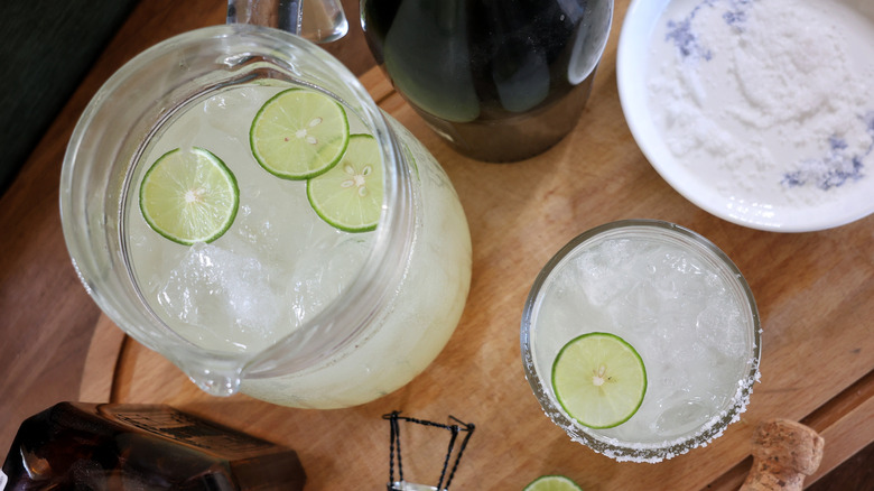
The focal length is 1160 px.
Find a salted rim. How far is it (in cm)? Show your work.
Pixel: (610, 442)
Opposite edges: (603, 224), (670, 457)
Apparent size = sqrt((670 - 603)^2 + (457 - 224)^2) = 242 px
Real size: about 11.1 cm
Distance from the camera = focal length * real size / apparent size = 1160 * 11.1 / 242 = 53.2 cm
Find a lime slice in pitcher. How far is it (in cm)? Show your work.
Pixel: (189, 196)
Opposite edges: (140, 184), (236, 207)
Apparent size = sqrt((236 - 140)^2 + (207 - 184)^2) = 99 px
Real size: about 4.3 cm
Distance from the camera = focal length * real size / apparent size = 1160 * 4.3 / 99 = 50.4 cm
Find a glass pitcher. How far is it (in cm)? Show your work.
Pixel: (296, 327)
Opposite edges: (91, 102), (430, 361)
Apparent size = sqrt((430 - 91)^2 + (361 - 102)^2) = 427 px
Real size: about 18.0 cm
Distance from the camera = focal length * real size / apparent size = 1160 * 18.0 / 427 = 48.9 cm
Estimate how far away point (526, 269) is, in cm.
58.4
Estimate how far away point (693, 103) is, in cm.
57.0
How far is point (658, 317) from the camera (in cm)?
54.2
